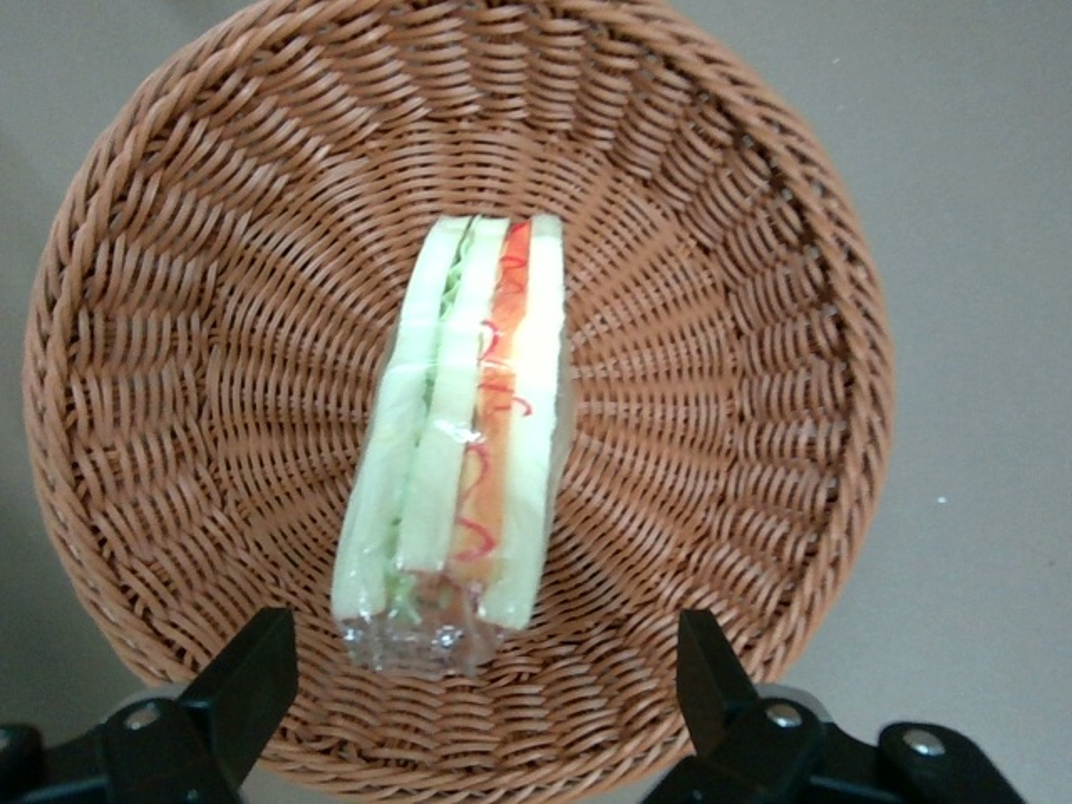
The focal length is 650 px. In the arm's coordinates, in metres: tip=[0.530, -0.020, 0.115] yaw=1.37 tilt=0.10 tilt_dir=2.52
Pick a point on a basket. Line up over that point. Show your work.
Basket: at (243, 221)
Where the gripper would land: (492, 618)
Error right in the picture ~ -0.096 m
Error up in the picture ~ 0.119 m
Picture right, in the arm's axes = (cos(yaw), sin(yaw)) = (cos(1.37), sin(1.37)) = (0.199, 0.980)
Picture up, in the arm's axes = (-sin(yaw), cos(yaw)) = (-0.980, 0.199)
Move = error right * picture right + error up * picture up = -0.096 * (0.199, 0.980) + 0.119 * (-0.980, 0.199) = (-0.136, -0.070) m
Target = tip + move = (0.530, -0.020) + (-0.136, -0.070) = (0.394, -0.090) m
Distance to move = sqrt((-0.136)**2 + (-0.070)**2) = 0.153 m
Already lined up (within 0.02 m)? 0.153 >= 0.02, so no
